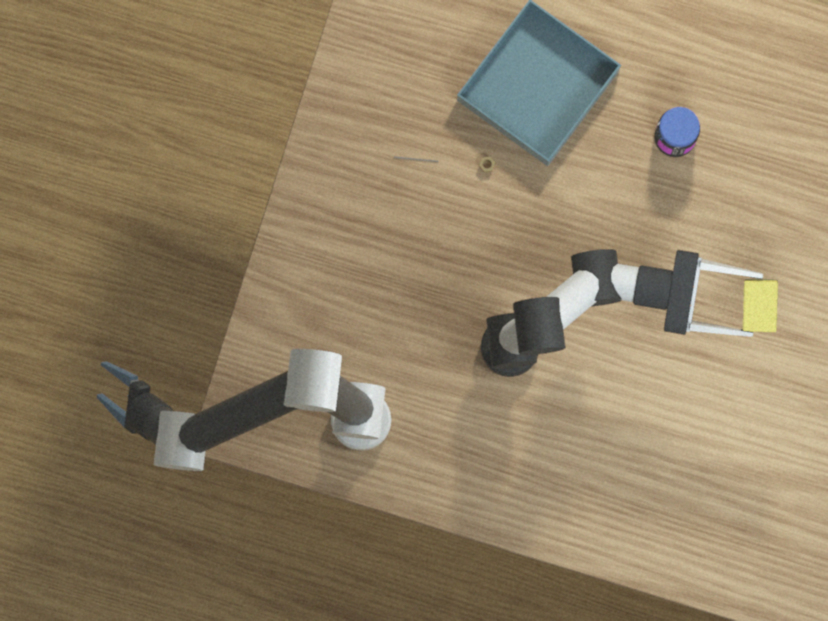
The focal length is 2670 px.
**Question:** What's the z-distance of the tray at 538,82 from the camera (metres)?
**Answer:** 4.93 metres

**Question:** Camera distance of the sponge at 760,305 (metres)?
**Answer:** 4.66 metres

**Question:** How do the jar at 677,132 and the spot at pixel 477,581 compare, which is closer to the camera?
**Answer:** the jar at 677,132

**Question:** What is the Euclidean distance between the spot at pixel 477,581 and the sponge at 760,305 (metres)?
**Answer:** 1.25 metres

